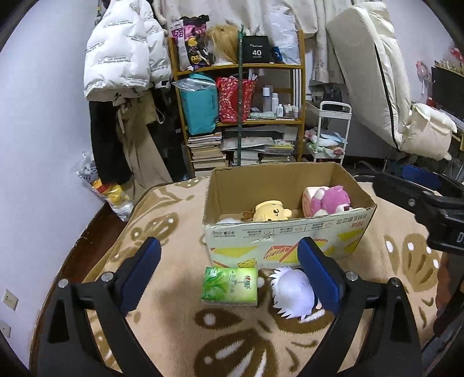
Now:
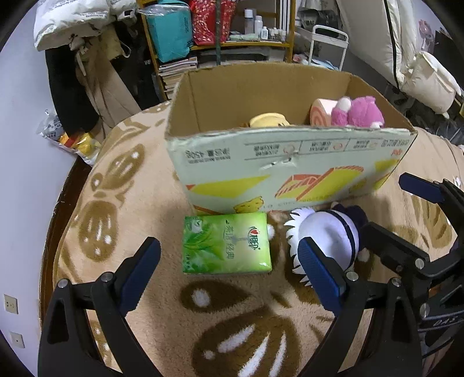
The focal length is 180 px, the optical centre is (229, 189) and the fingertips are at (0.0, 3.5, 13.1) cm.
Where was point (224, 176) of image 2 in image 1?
[232, 245]
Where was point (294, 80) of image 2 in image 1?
[289, 174]
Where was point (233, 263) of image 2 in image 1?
[233, 296]
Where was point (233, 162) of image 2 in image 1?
[237, 238]
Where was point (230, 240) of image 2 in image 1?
[233, 282]
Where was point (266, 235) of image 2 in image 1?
[255, 281]
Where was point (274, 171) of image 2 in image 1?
[260, 243]
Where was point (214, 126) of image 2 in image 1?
[231, 210]
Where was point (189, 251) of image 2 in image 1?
[207, 287]
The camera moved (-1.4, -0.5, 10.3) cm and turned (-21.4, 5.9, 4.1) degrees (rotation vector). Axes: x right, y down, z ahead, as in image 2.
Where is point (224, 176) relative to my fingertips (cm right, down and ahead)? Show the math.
Match in image 1: (232, 245)
Lens distortion: small
Corrected for the turn = (232, 245) rotated by (21.4, -5.9, -4.1) degrees = (215, 176)
Disparity in x = 215 - 224 = -9 px, too small to triangulate
Depth by eye ≈ 12.2 cm
Right of the camera = (x - centre x) · depth / focal length = (224 - 229) · 12.2 / 180 = -0.3 cm
Down from the camera = (y - centre y) · depth / focal length = (176 - 189) · 12.2 / 180 = -0.9 cm
Offset = (right, down, depth) - fingertips = (-0.3, -0.9, 12.2) - (0.0, 3.5, 13.1) = (-0.3, -4.4, -0.9) cm
If I closed now, would that point be between the fingertips? no
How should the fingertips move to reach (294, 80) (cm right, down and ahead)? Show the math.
Match in image 1: (289, 174)
Lens distortion: too large to triangulate
Depth by eye ≈ 19.5 cm
Right of the camera ≈ 8.6 cm
Down from the camera ≈ -14.5 cm
Offset = (right, down, depth) - fingertips = (8.6, -14.5, 19.5) - (0.0, 3.5, 13.1) = (8.6, -18.0, 6.4) cm
If I closed now, would that point be between the fingertips? no
